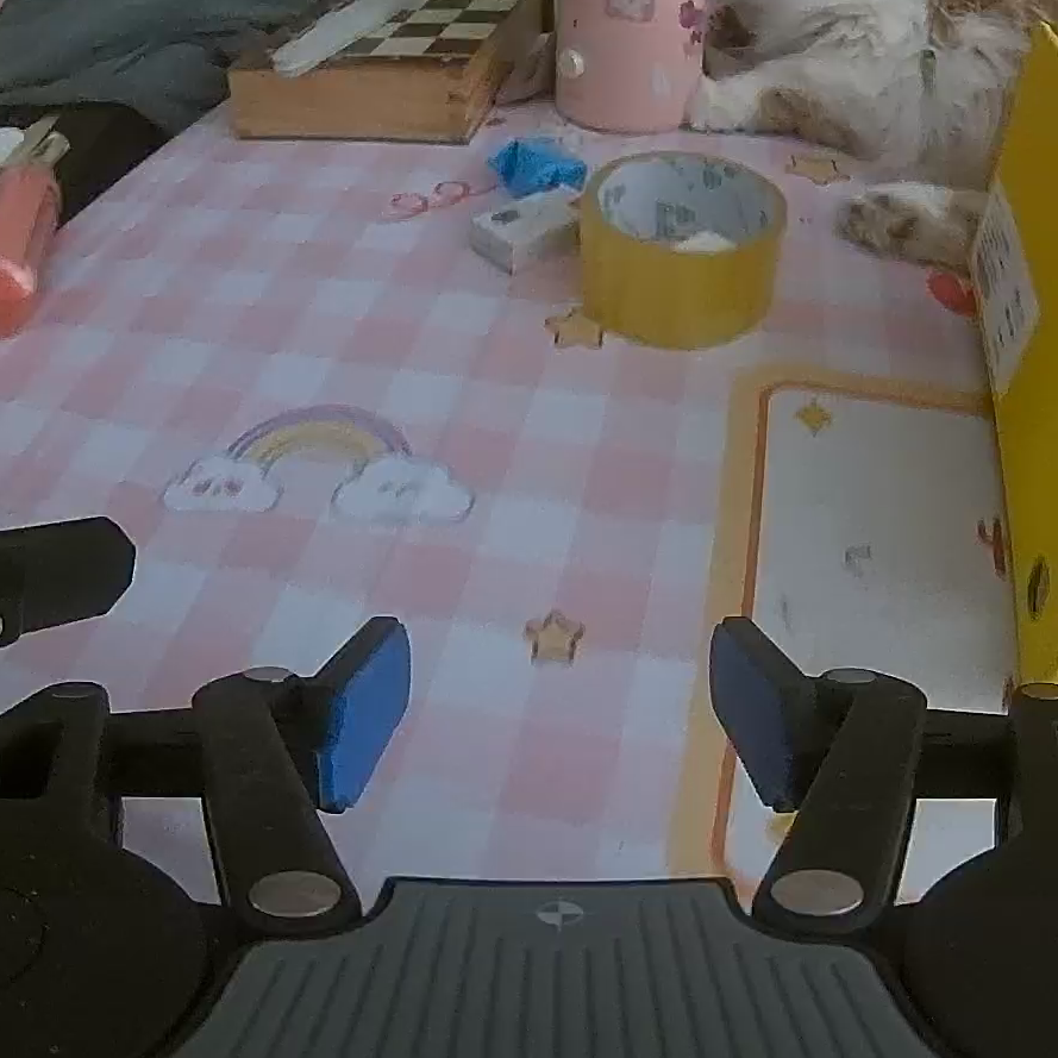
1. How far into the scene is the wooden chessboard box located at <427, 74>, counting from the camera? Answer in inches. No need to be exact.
18
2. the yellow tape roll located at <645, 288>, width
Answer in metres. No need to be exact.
0.08
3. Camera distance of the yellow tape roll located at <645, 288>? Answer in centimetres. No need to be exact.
33
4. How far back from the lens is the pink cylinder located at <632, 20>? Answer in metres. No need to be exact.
0.44
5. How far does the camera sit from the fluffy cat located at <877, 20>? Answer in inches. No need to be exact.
18
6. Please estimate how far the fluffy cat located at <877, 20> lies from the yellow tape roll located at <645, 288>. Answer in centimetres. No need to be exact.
26
